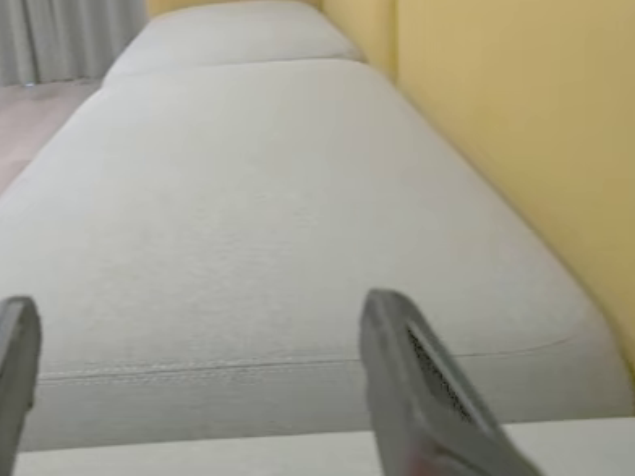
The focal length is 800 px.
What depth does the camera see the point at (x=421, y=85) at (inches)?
~51.3 inches
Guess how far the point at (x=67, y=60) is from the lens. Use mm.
~3472 millimetres
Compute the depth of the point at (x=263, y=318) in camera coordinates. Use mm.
~563 millimetres
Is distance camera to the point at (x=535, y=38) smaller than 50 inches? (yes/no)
Yes
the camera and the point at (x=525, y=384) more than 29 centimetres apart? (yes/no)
Yes
